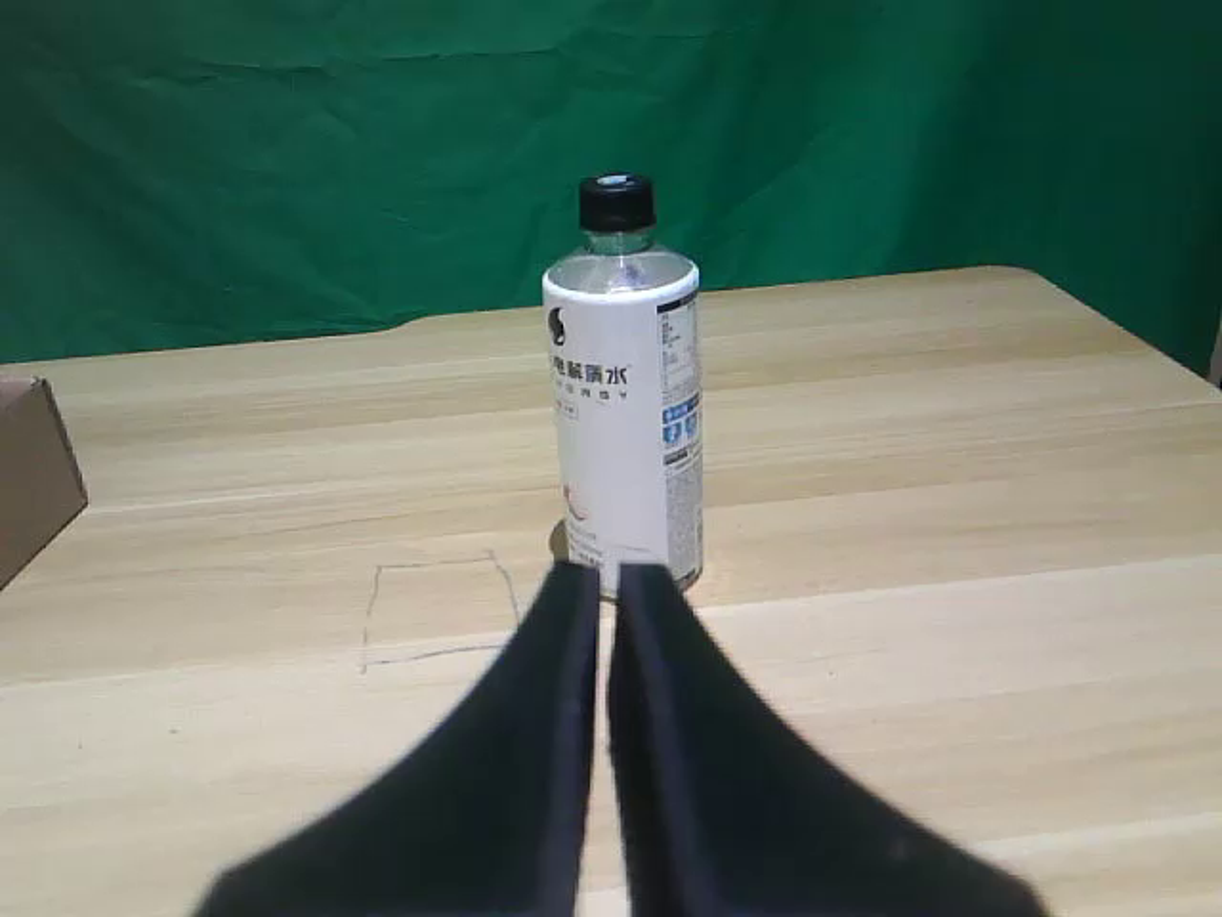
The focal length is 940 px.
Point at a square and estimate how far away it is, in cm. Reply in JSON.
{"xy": [438, 608], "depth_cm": 44.0}
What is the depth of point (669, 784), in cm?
7.2
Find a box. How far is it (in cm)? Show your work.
Position in the image: (35, 470)
Edges: (43, 381), (43, 549)
Apparent size = 549 − 381 = 168 px
True size ≈ 8.9 cm
Depth = focal length × true size ÷ apparent size = 940 × 8.9 ÷ 168 = 49.8 cm
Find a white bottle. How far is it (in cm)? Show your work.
Position in the image: (625, 392)
Edges: (555, 387), (700, 383)
Apparent size = √((700 − 555)² + (387 − 383)²) = 145 px
True size ≈ 6.2 cm
Depth = focal length × true size ÷ apparent size = 940 × 6.2 ÷ 145 = 40.2 cm
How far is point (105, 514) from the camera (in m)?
0.53
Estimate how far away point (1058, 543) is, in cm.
45.7
